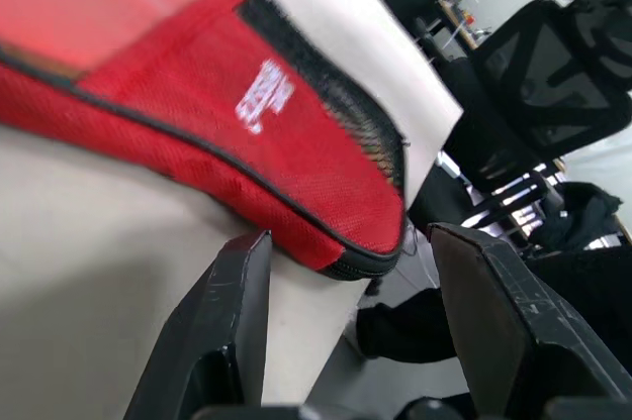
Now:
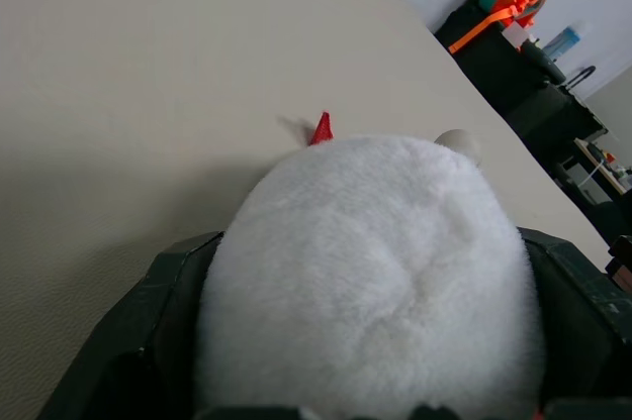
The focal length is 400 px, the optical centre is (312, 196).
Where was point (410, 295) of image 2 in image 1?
out of view
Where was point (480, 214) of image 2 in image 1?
out of view
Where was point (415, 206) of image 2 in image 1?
out of view
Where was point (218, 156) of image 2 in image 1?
out of view
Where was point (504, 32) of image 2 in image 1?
out of view
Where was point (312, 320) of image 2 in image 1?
out of view
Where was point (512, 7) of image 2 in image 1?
out of view
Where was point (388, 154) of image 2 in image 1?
out of view
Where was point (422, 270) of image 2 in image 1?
out of view
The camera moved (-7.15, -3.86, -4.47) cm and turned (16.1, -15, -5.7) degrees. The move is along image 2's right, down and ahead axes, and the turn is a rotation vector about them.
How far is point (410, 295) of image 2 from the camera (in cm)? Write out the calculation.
In image 1: out of view, so can't triangulate
Depth ≈ 6.8 cm
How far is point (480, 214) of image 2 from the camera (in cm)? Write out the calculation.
In image 1: out of view, so can't triangulate
Depth ≈ 8.1 cm
